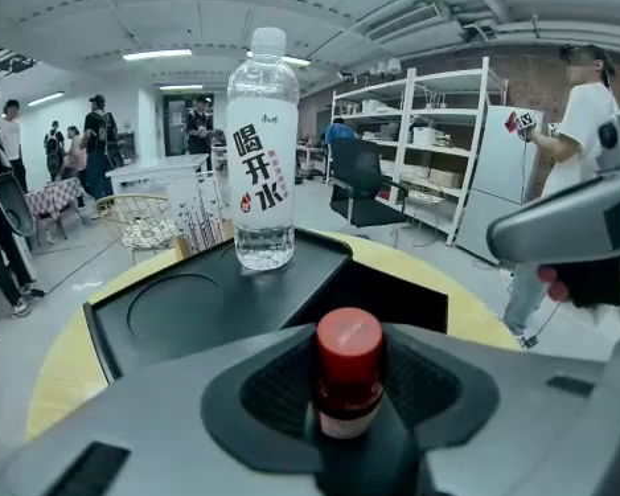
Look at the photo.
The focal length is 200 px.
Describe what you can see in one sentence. A gripper is by a small red-capped bottle, in front of a clear water bottle on a black tray on a round yellow table, with people, shelves, a chair and a fridge in the large room behind.
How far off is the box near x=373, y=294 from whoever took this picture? 21.8 centimeters.
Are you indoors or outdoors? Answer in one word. Indoors
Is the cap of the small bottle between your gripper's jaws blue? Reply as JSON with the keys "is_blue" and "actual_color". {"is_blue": false, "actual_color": "red"}
